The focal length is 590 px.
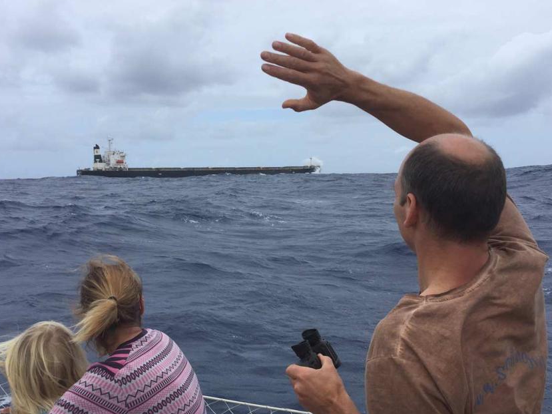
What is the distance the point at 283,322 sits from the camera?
841cm

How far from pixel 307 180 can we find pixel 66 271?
137 ft

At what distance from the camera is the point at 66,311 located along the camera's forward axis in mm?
8562

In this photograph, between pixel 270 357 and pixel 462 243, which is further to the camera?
pixel 270 357

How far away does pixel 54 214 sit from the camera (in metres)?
20.5

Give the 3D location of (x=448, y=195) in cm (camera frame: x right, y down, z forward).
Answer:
(39, -3, 136)

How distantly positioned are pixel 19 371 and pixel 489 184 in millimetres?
1908

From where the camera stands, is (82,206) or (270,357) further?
(82,206)

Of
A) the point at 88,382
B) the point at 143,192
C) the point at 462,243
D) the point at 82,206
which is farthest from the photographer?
the point at 143,192

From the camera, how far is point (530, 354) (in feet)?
4.66

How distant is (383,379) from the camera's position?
1225 mm

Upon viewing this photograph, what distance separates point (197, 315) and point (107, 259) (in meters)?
6.28

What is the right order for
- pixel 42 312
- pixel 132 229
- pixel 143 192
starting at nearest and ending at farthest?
pixel 42 312, pixel 132 229, pixel 143 192

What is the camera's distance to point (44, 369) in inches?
91.0

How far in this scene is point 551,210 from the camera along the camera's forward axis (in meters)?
20.6

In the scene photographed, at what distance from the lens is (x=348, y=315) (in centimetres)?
878

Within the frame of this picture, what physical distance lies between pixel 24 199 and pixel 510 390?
97.9 feet

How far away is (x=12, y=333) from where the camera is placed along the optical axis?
7537 mm

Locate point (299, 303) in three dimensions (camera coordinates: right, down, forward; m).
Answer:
(0.38, 1.56, 9.51)

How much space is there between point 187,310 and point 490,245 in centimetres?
762

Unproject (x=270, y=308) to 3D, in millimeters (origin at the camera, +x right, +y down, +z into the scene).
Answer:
(-95, 1584, 9146)

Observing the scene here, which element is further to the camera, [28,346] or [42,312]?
[42,312]

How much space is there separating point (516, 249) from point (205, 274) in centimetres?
1027
